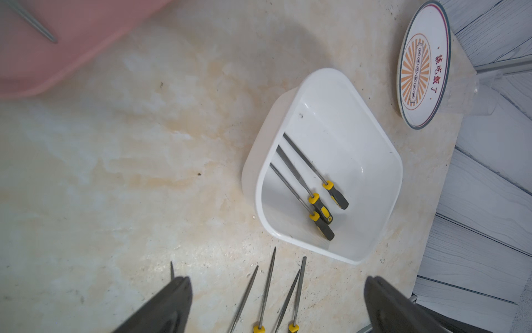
How much reach is still needed along the approach axis to get level with the matte pink tray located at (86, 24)? Use cm. Leave out the unit. -> 9.4
Operator question: how far should I jog the arm left/right and up/down to center on the matte pink tray? Use cm. Leave out the unit. Count right and down as positive. -> (-12.6, -11.5)
